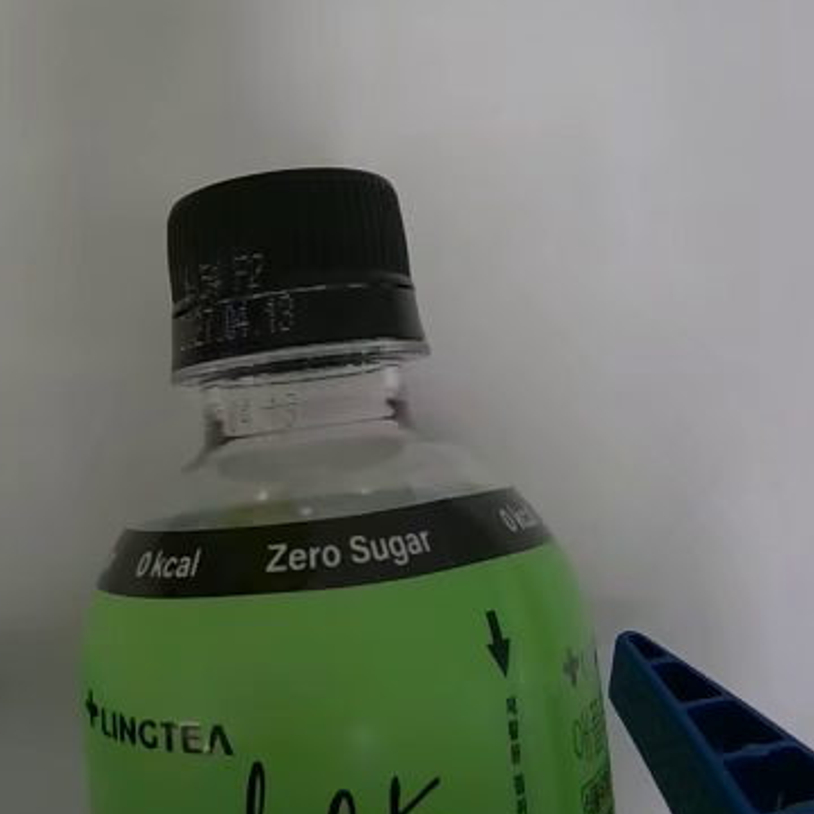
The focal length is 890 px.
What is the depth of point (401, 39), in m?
0.15
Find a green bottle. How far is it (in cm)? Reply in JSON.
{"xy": [344, 749], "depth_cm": 8.2}
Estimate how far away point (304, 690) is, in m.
0.08
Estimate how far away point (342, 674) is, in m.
0.08
